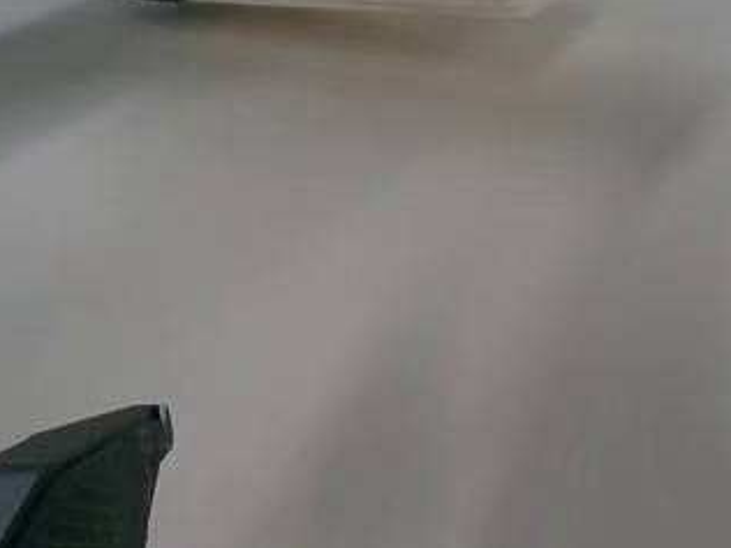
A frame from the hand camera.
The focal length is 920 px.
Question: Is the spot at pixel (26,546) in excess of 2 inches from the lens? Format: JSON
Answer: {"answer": true}

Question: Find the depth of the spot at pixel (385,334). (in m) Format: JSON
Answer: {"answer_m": 0.245}

